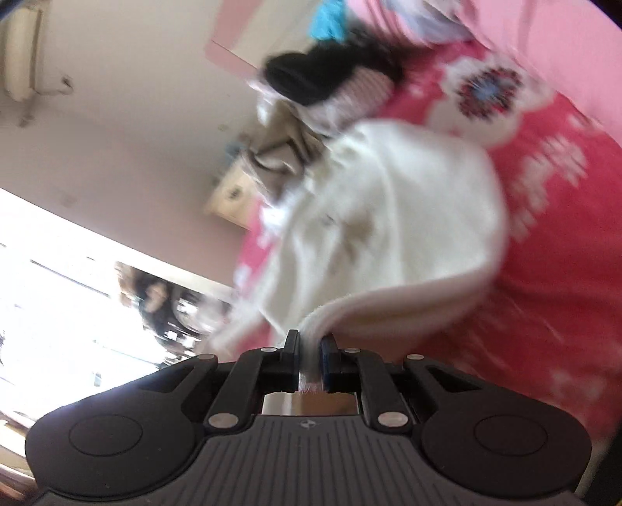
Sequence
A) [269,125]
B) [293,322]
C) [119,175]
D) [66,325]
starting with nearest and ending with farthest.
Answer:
[293,322] < [269,125] < [119,175] < [66,325]

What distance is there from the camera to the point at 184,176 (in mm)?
1794

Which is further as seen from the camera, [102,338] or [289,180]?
[102,338]

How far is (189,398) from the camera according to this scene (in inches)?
2.57

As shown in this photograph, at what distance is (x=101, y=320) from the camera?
2.457 m

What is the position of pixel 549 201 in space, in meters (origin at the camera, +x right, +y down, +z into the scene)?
(0.230, -0.063, 0.202)

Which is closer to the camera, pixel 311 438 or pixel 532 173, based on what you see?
pixel 311 438

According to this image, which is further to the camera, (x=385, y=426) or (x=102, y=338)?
(x=102, y=338)

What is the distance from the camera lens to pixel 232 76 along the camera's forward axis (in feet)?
4.151

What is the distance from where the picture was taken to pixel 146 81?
123.2cm

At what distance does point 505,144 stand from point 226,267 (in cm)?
173.8

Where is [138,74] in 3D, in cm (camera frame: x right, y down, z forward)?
(-97.8, -111.1, 118.2)

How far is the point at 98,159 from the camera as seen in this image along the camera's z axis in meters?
1.431

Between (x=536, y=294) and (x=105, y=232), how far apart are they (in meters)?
1.858

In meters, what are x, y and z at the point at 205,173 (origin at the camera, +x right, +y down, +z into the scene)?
(-0.730, -0.663, 1.890)

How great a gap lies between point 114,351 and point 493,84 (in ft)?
11.080

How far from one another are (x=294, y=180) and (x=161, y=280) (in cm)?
156.4

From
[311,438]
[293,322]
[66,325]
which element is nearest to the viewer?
[311,438]

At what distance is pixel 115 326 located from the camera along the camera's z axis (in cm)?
254.2

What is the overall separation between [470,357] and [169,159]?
6.777ft

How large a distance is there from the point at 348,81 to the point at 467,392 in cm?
58.0

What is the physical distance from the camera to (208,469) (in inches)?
1.71

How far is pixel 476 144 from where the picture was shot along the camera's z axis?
12.12 inches
